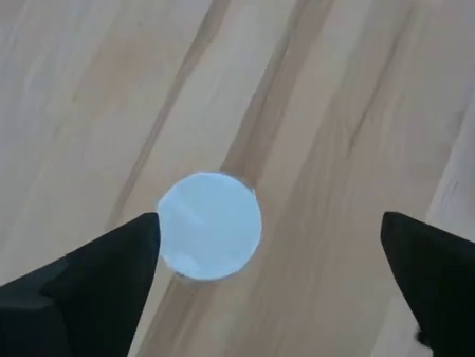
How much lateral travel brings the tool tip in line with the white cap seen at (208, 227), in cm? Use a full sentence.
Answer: Seen from the wrist camera, the white cap seen at (208, 227) is offset from the fingertips by 2.4 centimetres to the left.
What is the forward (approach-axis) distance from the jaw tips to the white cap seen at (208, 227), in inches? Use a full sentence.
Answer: The approach depth from the fingertips to the white cap seen at (208, 227) is about 1.2 inches.
